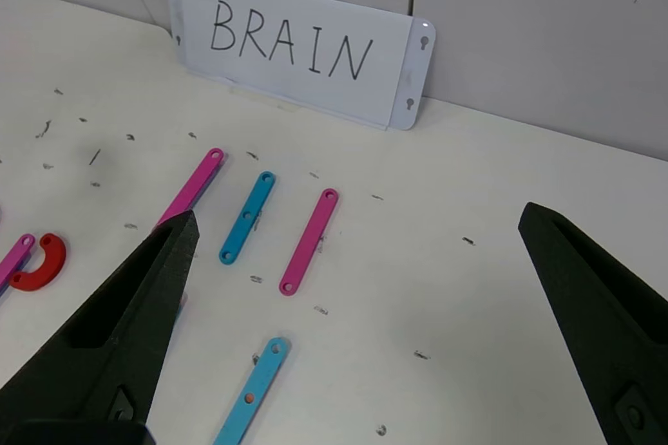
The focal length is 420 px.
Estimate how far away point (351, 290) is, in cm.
42.4
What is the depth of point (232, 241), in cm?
45.5
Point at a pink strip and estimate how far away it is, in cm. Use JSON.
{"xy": [305, 252], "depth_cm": 44.0}
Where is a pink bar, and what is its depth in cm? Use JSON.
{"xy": [198, 181], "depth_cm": 48.8}
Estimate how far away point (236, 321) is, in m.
0.425
